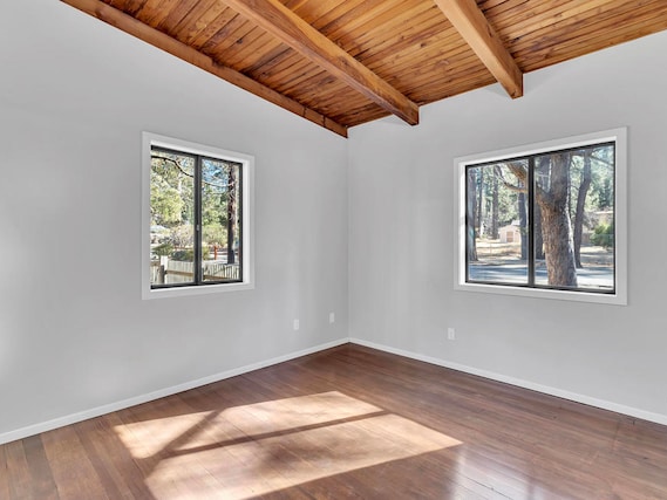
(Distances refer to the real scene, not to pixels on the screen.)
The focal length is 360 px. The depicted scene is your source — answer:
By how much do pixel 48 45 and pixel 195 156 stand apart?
1.29m

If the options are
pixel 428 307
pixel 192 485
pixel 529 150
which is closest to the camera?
pixel 192 485

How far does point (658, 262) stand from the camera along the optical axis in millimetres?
2714

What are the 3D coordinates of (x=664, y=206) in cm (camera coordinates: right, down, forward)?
(245, -32, 268)

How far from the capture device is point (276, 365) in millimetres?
4033

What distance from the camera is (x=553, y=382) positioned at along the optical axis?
3.20m

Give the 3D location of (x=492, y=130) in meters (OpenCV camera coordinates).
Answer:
(1.58, -1.18, 3.59)

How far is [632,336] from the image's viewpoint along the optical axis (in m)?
2.82

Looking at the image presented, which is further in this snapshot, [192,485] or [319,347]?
[319,347]

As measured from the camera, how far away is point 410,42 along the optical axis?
123 inches

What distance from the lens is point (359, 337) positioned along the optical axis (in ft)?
16.0

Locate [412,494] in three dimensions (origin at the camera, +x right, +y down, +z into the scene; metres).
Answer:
(0.42, 1.32, 1.96)

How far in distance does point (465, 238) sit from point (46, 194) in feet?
12.3

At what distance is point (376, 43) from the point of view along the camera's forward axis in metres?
3.18

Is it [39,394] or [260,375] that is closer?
[39,394]

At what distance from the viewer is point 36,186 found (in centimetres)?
264

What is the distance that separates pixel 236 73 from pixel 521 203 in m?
3.17

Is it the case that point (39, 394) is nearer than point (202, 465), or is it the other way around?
point (202, 465)

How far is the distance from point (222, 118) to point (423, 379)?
10.8 ft

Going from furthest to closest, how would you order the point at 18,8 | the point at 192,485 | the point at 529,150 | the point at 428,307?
the point at 428,307 → the point at 529,150 → the point at 18,8 → the point at 192,485

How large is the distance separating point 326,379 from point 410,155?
267 cm

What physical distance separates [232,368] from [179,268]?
1150 mm

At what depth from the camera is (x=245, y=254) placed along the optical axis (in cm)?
394
